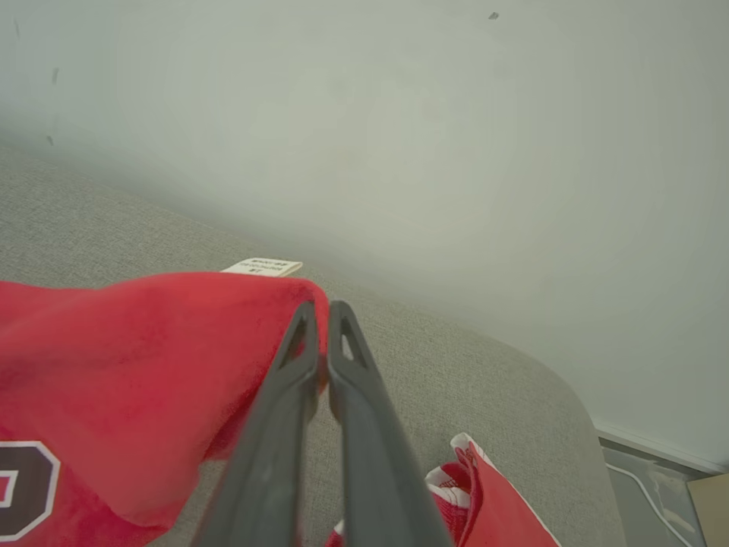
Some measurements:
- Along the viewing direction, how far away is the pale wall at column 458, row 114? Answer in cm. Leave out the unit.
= 31.9
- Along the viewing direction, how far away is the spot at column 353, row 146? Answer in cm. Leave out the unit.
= 35.0
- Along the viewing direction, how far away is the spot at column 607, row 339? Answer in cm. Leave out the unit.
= 44.3
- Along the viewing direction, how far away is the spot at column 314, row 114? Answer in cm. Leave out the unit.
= 33.8
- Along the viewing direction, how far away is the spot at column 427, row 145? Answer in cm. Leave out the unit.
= 33.9
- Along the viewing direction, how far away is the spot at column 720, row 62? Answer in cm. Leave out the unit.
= 26.6
